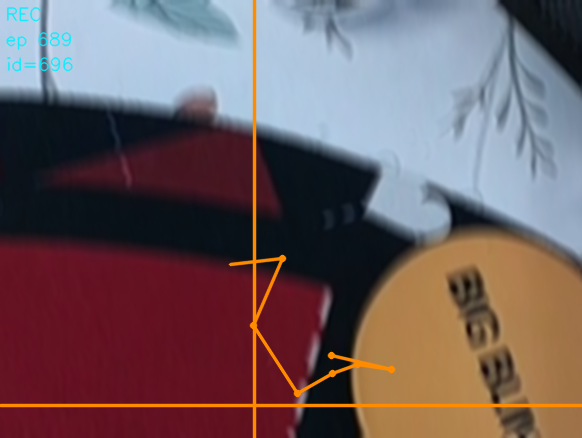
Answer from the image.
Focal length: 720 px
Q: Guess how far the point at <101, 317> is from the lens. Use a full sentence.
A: Looking through the camera, the point at <101, 317> is about 0.106m away.
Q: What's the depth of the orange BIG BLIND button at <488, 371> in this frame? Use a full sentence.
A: From the viewpoint of this photo, the orange BIG BLIND button at <488, 371> is 0.108m away.
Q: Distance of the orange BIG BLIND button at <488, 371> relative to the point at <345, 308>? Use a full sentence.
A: The direct distance between the point at <345, 308> and the orange BIG BLIND button at <488, 371> works out to 0.025m.
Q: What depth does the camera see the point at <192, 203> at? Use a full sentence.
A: The point at <192, 203> lies at roughly 0.114m from the camera.
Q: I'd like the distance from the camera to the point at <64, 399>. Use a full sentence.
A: The distance between the lens and the point at <64, 399> is 0.101m.
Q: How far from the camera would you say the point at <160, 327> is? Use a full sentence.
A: The distance between the lens and the point at <160, 327> is 0.107m.
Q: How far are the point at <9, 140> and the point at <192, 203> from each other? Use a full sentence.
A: The point at <9, 140> and the point at <192, 203> sit about 0.033m from each other.
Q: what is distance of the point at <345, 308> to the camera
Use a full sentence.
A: From the lens, the point at <345, 308> is about 0.112m away.
